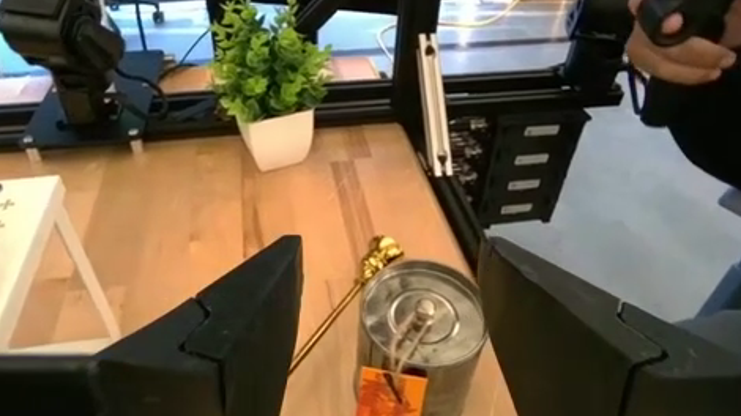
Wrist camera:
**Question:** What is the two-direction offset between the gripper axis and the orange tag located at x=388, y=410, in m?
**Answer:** 0.015 meters right, 0.170 meters down.

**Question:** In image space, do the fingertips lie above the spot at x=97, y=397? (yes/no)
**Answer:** Yes.

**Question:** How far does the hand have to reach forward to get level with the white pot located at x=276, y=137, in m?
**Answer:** 0.394 meters.

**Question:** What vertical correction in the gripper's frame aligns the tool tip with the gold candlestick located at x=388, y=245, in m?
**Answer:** 0.148 meters down.

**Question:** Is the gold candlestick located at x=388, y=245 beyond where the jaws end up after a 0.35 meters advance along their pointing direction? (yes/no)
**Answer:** No.

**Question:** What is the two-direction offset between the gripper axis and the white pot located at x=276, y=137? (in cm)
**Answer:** 7.7 centimeters left, 9.0 centimeters down.

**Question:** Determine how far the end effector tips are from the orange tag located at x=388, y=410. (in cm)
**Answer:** 21.2 centimeters.

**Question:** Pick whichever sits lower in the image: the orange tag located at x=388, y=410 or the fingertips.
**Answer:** The orange tag located at x=388, y=410.

